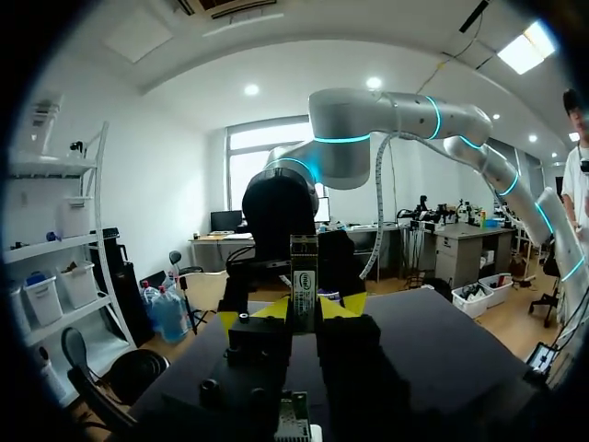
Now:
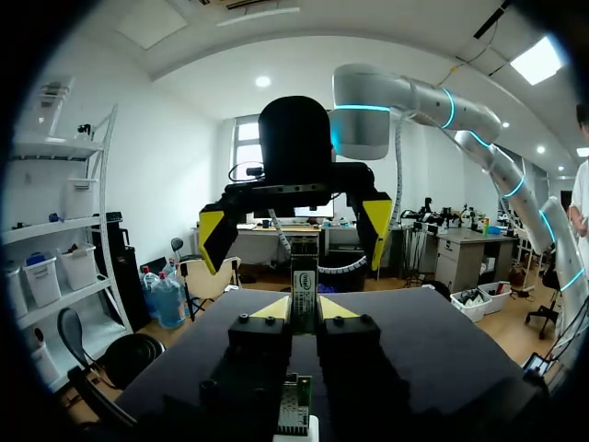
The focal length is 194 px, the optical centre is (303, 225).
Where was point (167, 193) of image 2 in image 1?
[163, 207]
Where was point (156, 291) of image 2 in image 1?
[157, 305]
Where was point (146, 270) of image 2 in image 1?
[146, 284]
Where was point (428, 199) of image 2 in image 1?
[423, 197]
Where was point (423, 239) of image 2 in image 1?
[421, 238]
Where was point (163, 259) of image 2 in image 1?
[162, 273]
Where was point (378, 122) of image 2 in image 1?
moved
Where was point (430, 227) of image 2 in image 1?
[427, 225]
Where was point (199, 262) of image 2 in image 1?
[198, 275]
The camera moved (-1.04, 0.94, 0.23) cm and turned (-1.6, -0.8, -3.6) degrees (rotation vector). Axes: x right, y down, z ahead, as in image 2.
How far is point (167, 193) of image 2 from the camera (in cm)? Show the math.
Match in image 1: (163, 207)
Lens distortion: too large to triangulate
Estimated depth ~ 197.9 cm
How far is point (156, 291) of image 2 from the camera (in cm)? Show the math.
Match in image 1: (157, 305)
Lens distortion: too large to triangulate
Estimated depth ~ 122.5 cm
